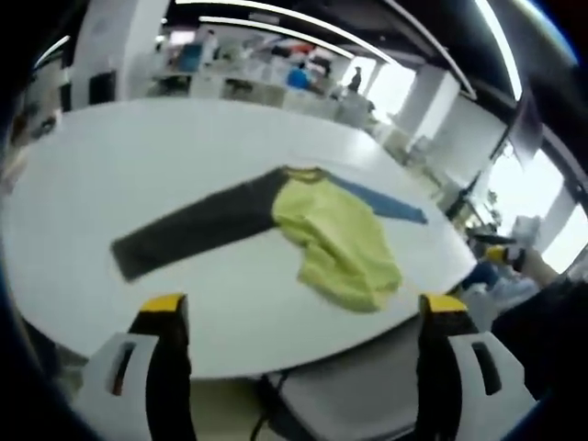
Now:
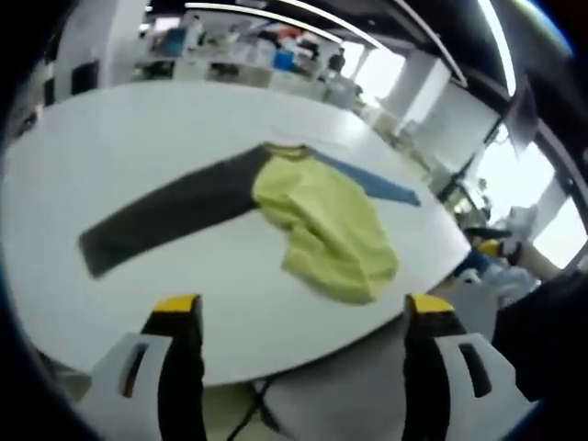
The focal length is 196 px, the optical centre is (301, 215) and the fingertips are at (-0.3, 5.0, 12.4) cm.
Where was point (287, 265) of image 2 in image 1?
[302, 277]
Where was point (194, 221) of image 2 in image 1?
[219, 237]
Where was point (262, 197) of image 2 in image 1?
[281, 218]
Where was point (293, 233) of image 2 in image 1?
[308, 250]
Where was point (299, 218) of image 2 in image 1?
[313, 236]
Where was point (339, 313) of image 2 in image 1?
[348, 320]
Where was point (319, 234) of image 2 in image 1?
[330, 251]
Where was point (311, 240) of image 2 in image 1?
[324, 256]
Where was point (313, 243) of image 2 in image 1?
[325, 258]
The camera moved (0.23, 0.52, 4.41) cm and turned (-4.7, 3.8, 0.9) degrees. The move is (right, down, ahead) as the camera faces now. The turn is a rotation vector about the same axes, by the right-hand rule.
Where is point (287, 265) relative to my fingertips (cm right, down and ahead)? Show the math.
Match in image 1: (302, 277)
Lens distortion: small
Without the rotation = (302, 277) rotated by (4.7, -3.8, -0.9) degrees = (290, 260)
Shift in y = 260 - 265 = -5 px, too small to triangulate
Estimated depth ≈ 28.0 cm
Right of the camera ≈ -2.2 cm
Down from the camera ≈ 7.3 cm
Offset = (right, down, depth) - fingertips = (-2.2, 7.3, 28.0) - (-0.3, 5.0, 12.4) = (-1.9, 2.3, 15.6) cm
If I closed now, would that point be between the fingertips? no
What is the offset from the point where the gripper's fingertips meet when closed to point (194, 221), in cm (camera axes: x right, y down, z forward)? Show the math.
Match in image 1: (219, 237)
Lens distortion: too large to triangulate
Estimated depth ≈ 26.7 cm
Right of the camera ≈ -16.4 cm
Down from the camera ≈ 1.0 cm
Offset = (right, down, depth) - fingertips = (-16.4, 1.0, 26.7) - (-0.3, 5.0, 12.4) = (-16.1, -4.0, 14.3) cm
If I closed now, would that point be between the fingertips? no
